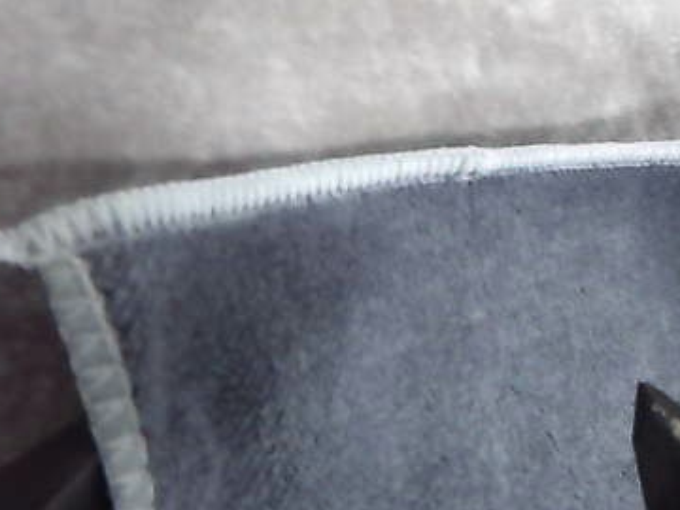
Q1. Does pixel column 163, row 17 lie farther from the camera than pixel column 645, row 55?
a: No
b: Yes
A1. a: No

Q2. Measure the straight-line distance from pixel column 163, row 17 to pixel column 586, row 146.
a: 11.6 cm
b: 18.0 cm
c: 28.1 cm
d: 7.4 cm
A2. a: 11.6 cm

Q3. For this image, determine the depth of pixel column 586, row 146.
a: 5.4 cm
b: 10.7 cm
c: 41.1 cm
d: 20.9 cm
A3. d: 20.9 cm

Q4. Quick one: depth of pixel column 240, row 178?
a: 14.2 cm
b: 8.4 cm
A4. a: 14.2 cm

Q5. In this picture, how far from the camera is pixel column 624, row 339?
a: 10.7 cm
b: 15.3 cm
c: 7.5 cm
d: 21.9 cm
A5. d: 21.9 cm

